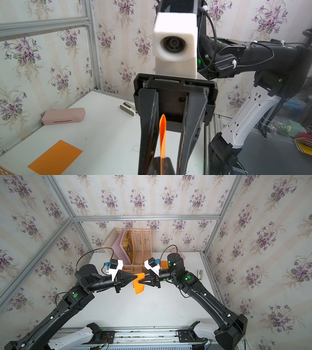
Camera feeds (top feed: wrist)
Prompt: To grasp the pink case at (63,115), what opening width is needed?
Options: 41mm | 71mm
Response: 71mm

